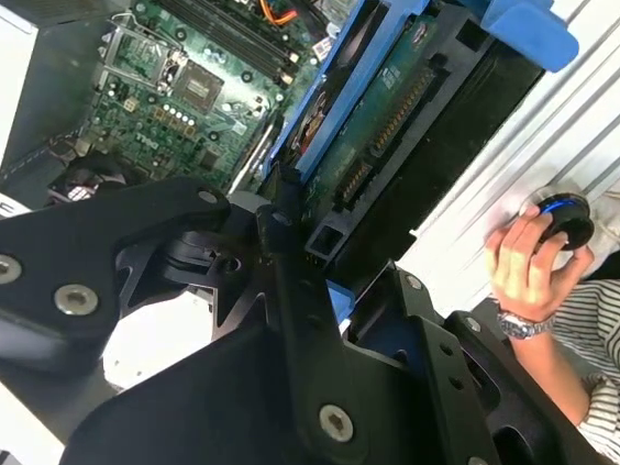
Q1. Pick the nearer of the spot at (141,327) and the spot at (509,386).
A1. The spot at (509,386).

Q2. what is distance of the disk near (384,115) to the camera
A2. Roughly 114 millimetres.

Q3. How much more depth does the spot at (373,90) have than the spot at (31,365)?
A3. Roughly 67 millimetres.

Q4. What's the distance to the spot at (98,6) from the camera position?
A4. Roughly 389 millimetres.

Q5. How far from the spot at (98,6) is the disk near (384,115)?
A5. Roughly 391 millimetres.

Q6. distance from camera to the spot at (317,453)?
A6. Roughly 61 millimetres.

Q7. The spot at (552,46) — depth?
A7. Roughly 96 millimetres.

